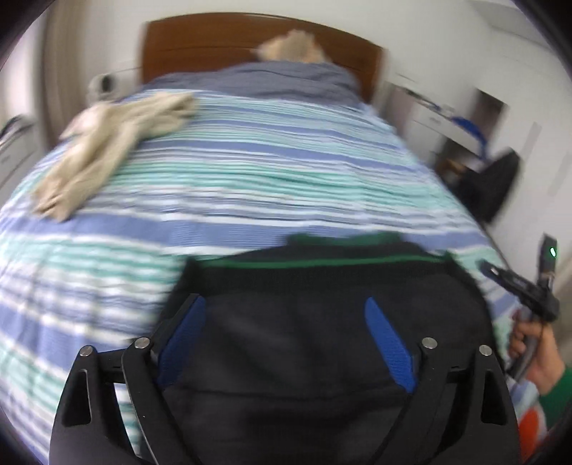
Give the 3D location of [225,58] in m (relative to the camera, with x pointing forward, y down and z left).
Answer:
(1.079, -1.195, 0.400)

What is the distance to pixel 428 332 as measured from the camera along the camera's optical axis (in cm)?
21.6

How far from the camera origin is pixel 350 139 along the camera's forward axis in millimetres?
741

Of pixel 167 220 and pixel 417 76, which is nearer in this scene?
pixel 167 220

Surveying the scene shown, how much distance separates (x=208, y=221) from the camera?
330mm

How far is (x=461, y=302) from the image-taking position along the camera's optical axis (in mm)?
250

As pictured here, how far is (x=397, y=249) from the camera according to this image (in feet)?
1.016

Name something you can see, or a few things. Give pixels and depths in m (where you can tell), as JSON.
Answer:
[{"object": "wooden headboard", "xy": [214, 47]}, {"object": "striped bed", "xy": [250, 171], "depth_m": 0.450}, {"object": "black jacket", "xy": [315, 293], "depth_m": 0.242}, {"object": "beige fleece garment", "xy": [107, 142], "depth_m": 0.375}]

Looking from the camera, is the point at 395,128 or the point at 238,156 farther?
the point at 395,128

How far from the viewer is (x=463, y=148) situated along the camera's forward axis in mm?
1484

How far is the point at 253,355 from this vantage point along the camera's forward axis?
0.183 metres

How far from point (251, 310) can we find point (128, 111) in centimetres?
68.2

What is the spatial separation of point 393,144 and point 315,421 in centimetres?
98.5

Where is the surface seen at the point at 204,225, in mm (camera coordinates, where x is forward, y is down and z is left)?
(323, -19, 123)

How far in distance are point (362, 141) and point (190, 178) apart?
0.656m

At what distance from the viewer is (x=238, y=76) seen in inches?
41.62

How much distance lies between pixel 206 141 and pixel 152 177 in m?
0.212
